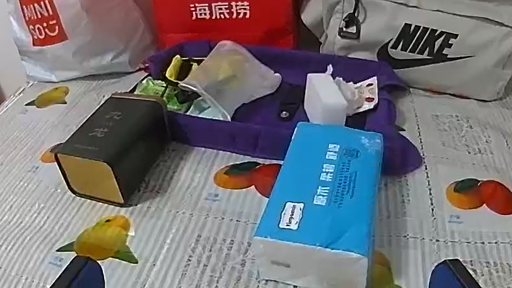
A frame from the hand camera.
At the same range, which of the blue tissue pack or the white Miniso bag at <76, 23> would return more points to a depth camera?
The white Miniso bag.
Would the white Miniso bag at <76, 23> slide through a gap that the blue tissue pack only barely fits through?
No.
